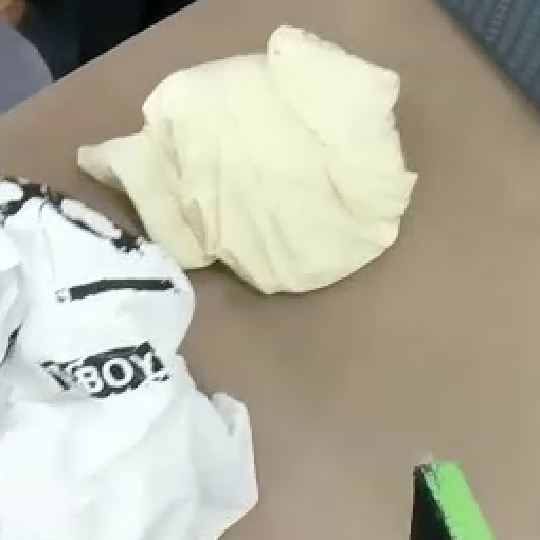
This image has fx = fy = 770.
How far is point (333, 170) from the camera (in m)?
0.598
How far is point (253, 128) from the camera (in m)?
0.597
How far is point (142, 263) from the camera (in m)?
0.423
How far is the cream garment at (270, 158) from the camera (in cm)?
63.2
